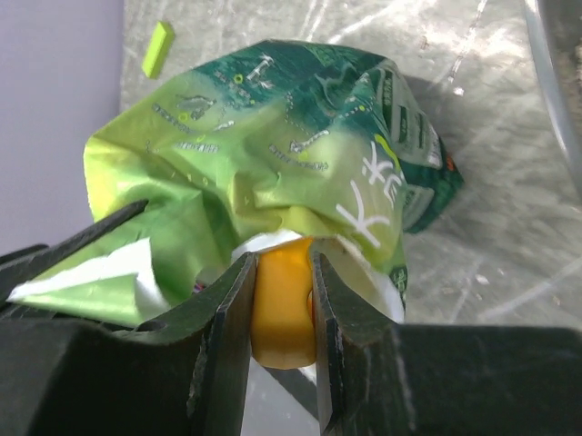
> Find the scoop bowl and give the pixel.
not in the image
> Tell me whether the green bag at (x=273, y=154) is closer to the camera than the point at (x=336, y=84). (Y/N)
Y
